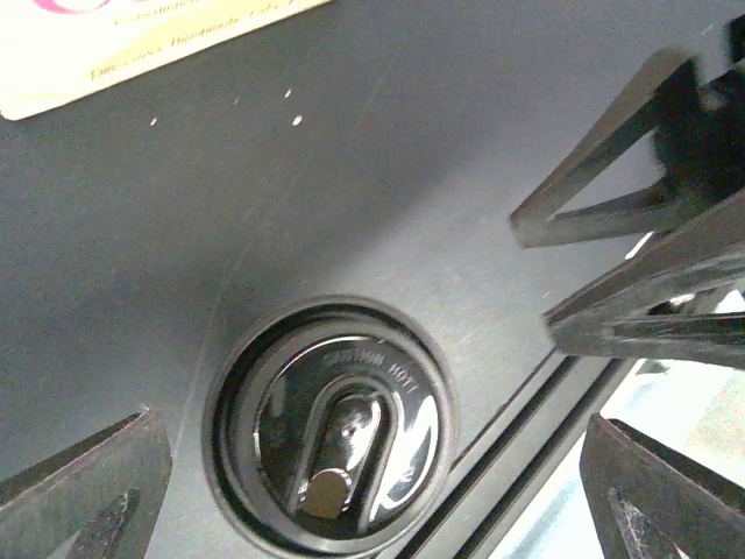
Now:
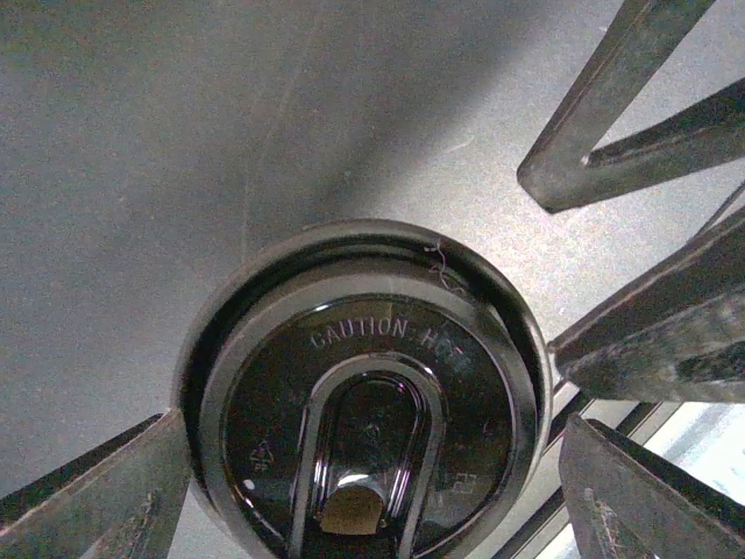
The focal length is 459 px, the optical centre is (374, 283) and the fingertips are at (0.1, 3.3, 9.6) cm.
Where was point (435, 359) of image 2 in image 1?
[399, 382]
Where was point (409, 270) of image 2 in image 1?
[387, 326]
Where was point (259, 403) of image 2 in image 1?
[283, 400]
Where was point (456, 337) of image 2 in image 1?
[412, 370]
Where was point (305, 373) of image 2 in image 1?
[318, 381]
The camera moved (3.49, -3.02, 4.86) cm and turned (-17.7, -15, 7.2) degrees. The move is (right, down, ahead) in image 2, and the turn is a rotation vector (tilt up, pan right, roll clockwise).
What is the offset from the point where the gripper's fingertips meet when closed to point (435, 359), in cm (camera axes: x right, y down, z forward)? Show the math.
In image 1: (399, 382)
Lens distortion: small
With the camera's turn undone = (399, 382) rotated by (17.7, 15, -7.2) degrees = (527, 228)
Shift in y = 228 - 359 = -131 px
Pixels from centre = 228 - 283 = -55 px
Depth = (focal length * move down - pixels from centre * move ahead) / shift = (459 * (-3.02) - (-55) * 4.86) / (-131) = (-1386.18 - (-267.3)) / (-131) = -1118.88 / (-131) = 8.5 cm
Right of the camera = (x - centre x) * depth / focal length = (435 - 374) * 8.5 / 459 = 1.1 cm
Down from the camera = (y - centre y) * depth / focal length = (359 - 283) * 8.5 / 459 = 1.4 cm
Offset = (right, down, depth) - fingertips = (1.1, 1.4, 8.5) - (0.1, 3.3, 9.6) = (1.0, -1.9, -1.1) cm
Between the fingers? no
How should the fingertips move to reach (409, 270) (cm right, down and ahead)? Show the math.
In image 1: (387, 326)
Lens distortion: small
With the camera's turn undone = (387, 326) rotated by (17.7, 15, -7.2) degrees = (510, 171)
Shift in x = 510 - 409 = 101 px
Pixels from centre = 510 - 374 = 136 px
Depth = (focal length * move right - pixels from centre * move ahead) / shift = (459 * 3.49 - 136 * 4.86) / 101 = (1601.91 - 660.96) / 101 = 940.95 / 101 = 9.3 cm
Right of the camera = (x - centre x) * depth / focal length = (409 - 374) * 9.3 / 459 = 0.7 cm
Down from the camera = (y - centre y) * depth / focal length = (270 - 283) * 9.3 / 459 = -0.3 cm
Offset = (right, down, depth) - fingertips = (0.7, -0.3, 9.3) - (0.1, 3.3, 9.6) = (0.6, -3.6, -0.3) cm
Between the fingers? no
